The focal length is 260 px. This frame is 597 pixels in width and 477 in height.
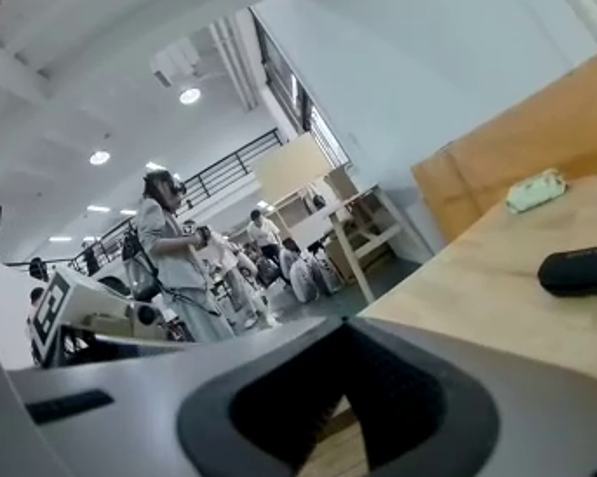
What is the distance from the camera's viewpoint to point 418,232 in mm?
1479

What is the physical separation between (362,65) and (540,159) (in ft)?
3.72

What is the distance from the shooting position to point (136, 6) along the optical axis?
1249 millimetres

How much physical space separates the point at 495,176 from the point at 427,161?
42.2cm

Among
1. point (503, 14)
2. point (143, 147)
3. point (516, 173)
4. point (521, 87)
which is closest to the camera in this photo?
point (503, 14)

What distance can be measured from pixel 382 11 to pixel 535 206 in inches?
40.87

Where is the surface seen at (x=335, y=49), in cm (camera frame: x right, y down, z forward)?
(21.0, -125.3, 145.6)

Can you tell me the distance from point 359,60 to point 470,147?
2.942 feet

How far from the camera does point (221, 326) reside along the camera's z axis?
1516 millimetres

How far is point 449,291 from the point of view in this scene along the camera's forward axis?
0.51 metres

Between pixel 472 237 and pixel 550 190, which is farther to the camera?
pixel 472 237

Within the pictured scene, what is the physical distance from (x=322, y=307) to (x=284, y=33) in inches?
104.18

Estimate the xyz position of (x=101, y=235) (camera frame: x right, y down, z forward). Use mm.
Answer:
(-4109, 92, 5044)

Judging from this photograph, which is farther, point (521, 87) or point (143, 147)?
point (143, 147)

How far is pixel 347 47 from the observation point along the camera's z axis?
4.292 ft

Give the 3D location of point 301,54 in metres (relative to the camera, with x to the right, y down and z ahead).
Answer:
(-0.018, -1.661, 2.039)

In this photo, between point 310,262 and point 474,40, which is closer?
point 474,40

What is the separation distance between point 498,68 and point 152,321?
3.340ft

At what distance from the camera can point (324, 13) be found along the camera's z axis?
127.3cm

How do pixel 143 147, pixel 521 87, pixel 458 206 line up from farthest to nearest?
1. pixel 143 147
2. pixel 458 206
3. pixel 521 87

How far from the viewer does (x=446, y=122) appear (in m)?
0.96

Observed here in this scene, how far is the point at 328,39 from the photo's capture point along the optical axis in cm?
145.2

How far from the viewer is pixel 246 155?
16.233 feet
